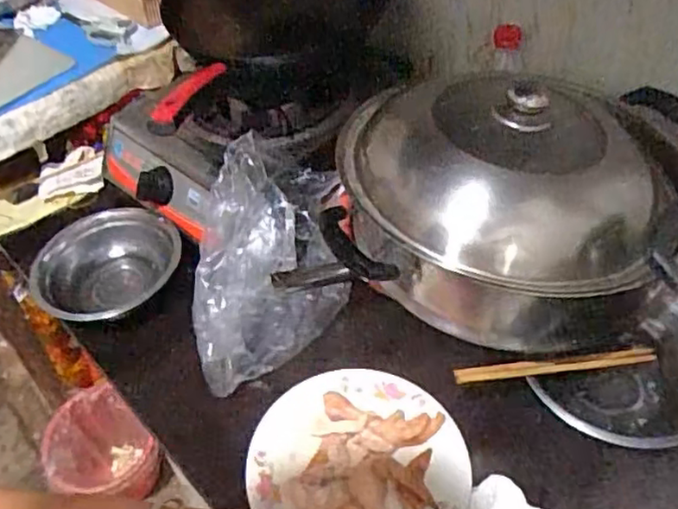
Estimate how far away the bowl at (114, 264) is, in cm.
81.2
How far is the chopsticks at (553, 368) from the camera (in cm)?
62.9
